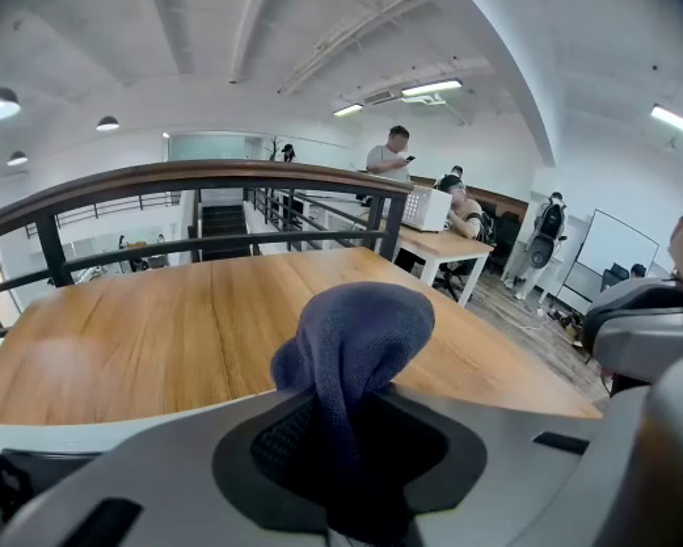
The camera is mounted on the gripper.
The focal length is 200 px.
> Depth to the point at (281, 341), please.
0.262 m
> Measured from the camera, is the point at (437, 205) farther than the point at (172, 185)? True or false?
True
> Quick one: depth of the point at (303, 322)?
0.105 m
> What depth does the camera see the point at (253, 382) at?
0.199 m
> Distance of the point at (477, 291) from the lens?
2.388 m
